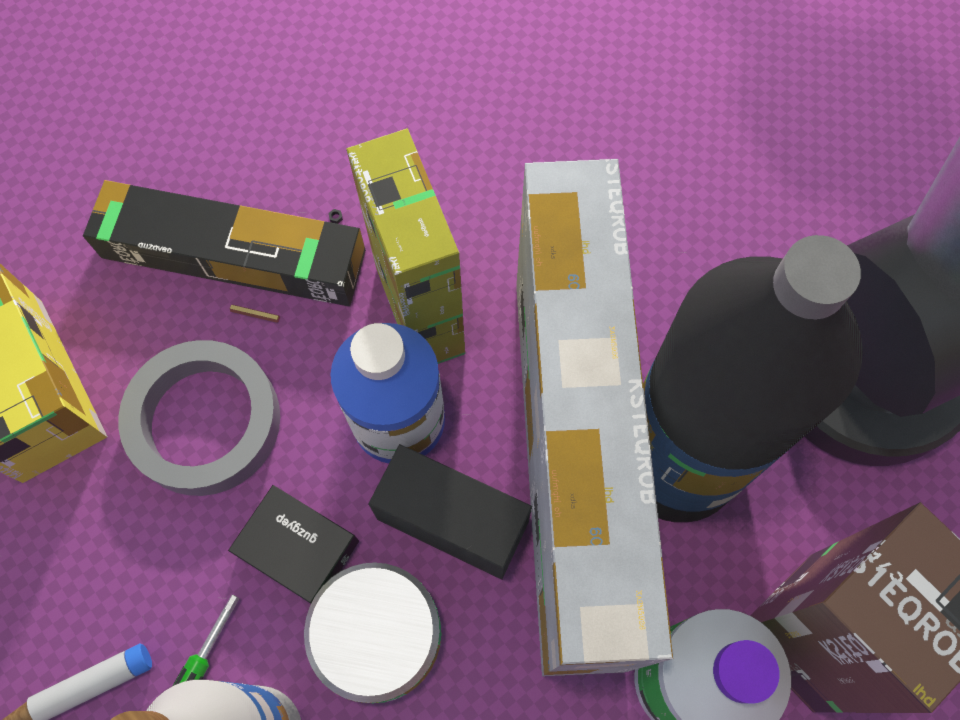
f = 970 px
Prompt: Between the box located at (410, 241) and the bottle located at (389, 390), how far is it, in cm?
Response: 8.8

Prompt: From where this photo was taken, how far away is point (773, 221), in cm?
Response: 73.9

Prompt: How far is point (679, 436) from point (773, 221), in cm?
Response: 29.9

